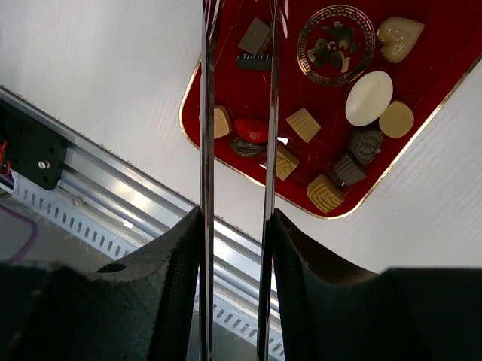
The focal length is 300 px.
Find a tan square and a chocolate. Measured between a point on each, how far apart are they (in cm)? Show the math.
Tan square: pixel (302, 122), depth: about 22.4 cm
Chocolate: pixel (350, 171), depth: about 22.7 cm
Gap in the image plane: about 5.3 cm
Depth gap = 22.7 - 22.4 = 0.3 cm
Straight-line distance = sqrt(gap in the image plane^2 + depth gap^2) = sqrt(5.3^2 + 0.3^2) = 5.3 cm
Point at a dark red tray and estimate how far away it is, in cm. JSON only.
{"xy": [446, 53], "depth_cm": 19.7}
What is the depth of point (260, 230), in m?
0.292
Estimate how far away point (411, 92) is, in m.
0.211
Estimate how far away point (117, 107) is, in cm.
28.0
